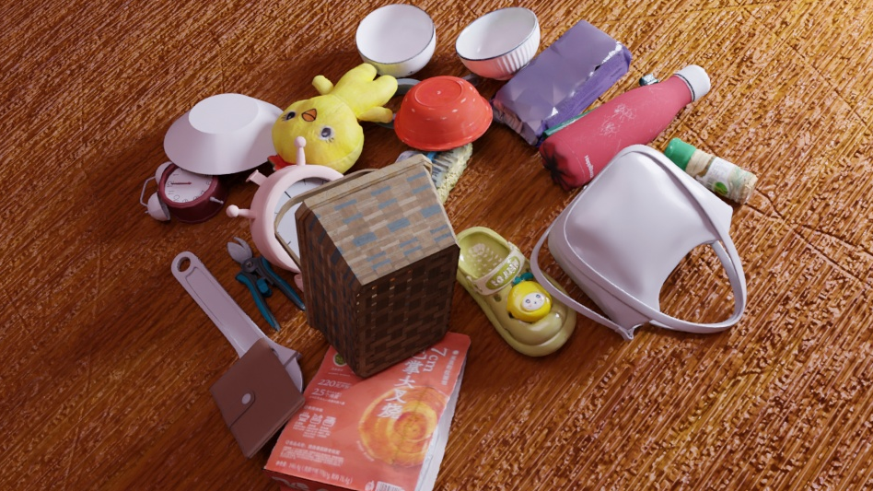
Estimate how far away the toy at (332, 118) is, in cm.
112.3
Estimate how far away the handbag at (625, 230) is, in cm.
95.6
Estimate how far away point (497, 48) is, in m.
1.134
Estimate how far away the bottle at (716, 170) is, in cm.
103.0
